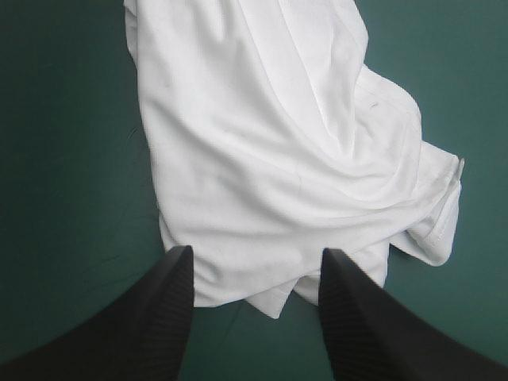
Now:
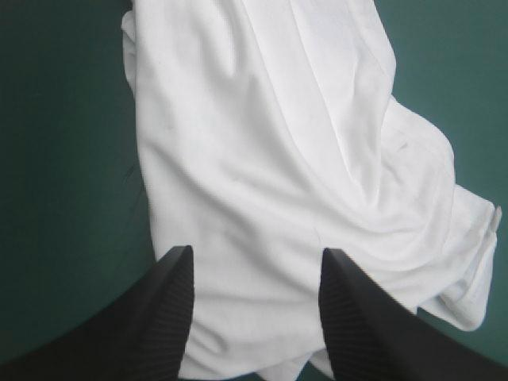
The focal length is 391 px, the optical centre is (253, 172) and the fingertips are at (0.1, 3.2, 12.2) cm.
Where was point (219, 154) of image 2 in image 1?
[211, 109]
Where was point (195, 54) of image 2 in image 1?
[189, 24]
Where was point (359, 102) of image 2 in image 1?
[335, 68]
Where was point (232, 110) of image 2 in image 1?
[222, 71]
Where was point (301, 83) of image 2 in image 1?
[283, 50]
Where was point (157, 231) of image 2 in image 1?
[158, 174]
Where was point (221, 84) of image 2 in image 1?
[212, 49]
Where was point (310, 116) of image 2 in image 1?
[291, 77]
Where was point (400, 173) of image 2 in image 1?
[372, 127]
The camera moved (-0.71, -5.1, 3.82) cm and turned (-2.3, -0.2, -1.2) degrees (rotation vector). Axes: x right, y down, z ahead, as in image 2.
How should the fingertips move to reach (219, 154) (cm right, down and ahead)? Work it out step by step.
Same point in image 1: (211, 109)
Lens distortion: small
Without the rotation = (211, 109) rotated by (2.3, 0.2, 1.2) degrees = (214, 92)
Shift in y = 92 − 154 = -62 px
Pixels from centre = 92 − 172 = -80 px
Depth = (focal length × move down − pixels from centre × move ahead) / shift = (391 × (-5.1) − (-80) × 3.82) / (-62) = (-1994.1 − (-305.6)) / (-62) = -1688.5 / (-62) = 27.2 cm
Right of the camera = (x − centre x) × depth / focal length = (219 − 253) × 27.2 / 391 = -2.4 cm
Down from the camera = (y − centre y) × depth / focal length = (154 − 172) × 27.2 / 391 = -1.3 cm
From the fingertips = (right, down, depth) − fingertips = (-2.4, -1.3, 27.2) − (0.1, 3.2, 12.2) = (-2.5, -4.5, 15.0) cm
Between the fingers? no
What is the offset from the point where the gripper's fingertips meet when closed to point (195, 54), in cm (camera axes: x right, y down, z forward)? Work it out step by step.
Same point in image 1: (189, 24)
Lens distortion: small
Without the rotation = (189, 24) rotated by (2.3, 0.2, 1.2) degrees = (193, 5)
Shift in y = 5 − 54 = -49 px
Pixels from centre = 5 − 172 = -167 px
Depth = (focal length × move down − pixels from centre × move ahead) / shift = (391 × (-5.1) − (-167) × 3.82) / (-49) = (-1994.1 − (-637.94)) / (-49) = -1356.16 / (-49) = 27.7 cm
Right of the camera = (x − centre x) × depth / focal length = (195 − 253) × 27.7 / 391 = -4.1 cm
Down from the camera = (y − centre y) × depth / focal length = (54 − 172) × 27.7 / 391 = -8.4 cm
From the fingertips = (right, down, depth) − fingertips = (-4.1, -8.4, 27.7) − (0.1, 3.2, 12.2) = (-4.2, -11.6, 15.5) cm
Between the fingers? no
